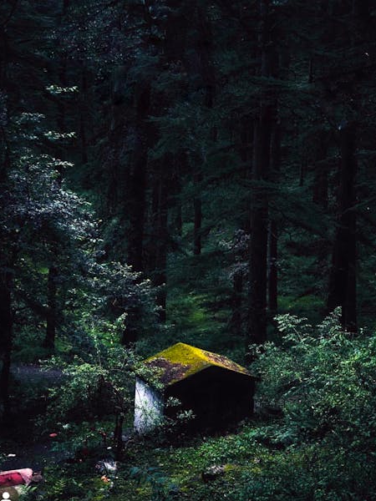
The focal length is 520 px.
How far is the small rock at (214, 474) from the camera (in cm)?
835.2
